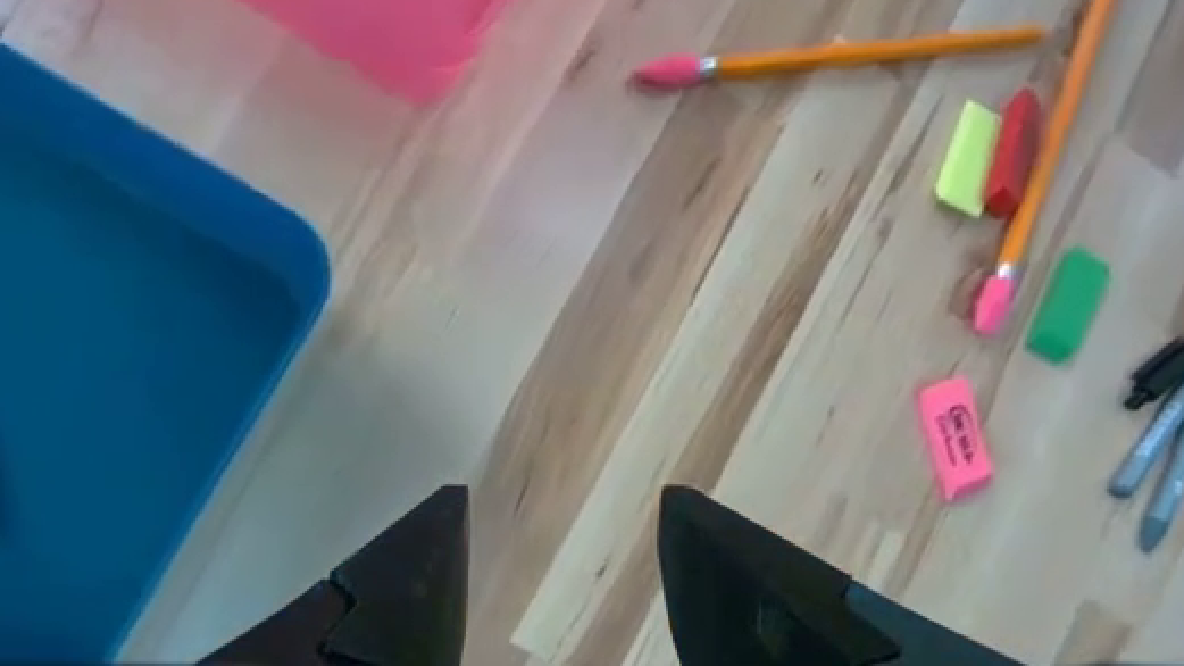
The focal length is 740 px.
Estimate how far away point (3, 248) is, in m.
0.241
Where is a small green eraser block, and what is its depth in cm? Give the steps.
Pixel: (1073, 298)
Edges: (1045, 360), (1091, 256)
Apparent size = sqrt((1091 - 1045)^2 + (360 - 256)^2) = 114 px
Physical size: about 5.2 cm
Depth = focal length * physical size / apparent size = 740 * 5.2 / 114 = 33.8 cm
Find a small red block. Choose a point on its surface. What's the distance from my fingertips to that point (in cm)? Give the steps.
Where the fingertips would meet: at (577, 524), depth: about 11.0 cm
Small red block: at (1016, 148), depth: about 30.6 cm
Ahead = object depth - fingertip depth = 30.6 - 11.0 = 19.6 cm
Right of the fingertips: about 20.3 cm
Down from the fingertips: about -12.3 cm
Total distance = sqrt(ahead^2 + right^2 + down^2) = sqrt(19.6^2 + 20.3^2 + (-12.3)^2) = 30.8 cm
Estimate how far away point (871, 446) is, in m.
0.304
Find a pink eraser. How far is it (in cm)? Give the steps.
Pixel: (946, 401)
Edges: (940, 383), (969, 491)
Apparent size = sqrt((969 - 940)^2 + (491 - 383)^2) = 112 px
Physical size: about 4.7 cm
Depth = focal length * physical size / apparent size = 740 * 4.7 / 112 = 31.1 cm
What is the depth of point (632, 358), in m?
0.285
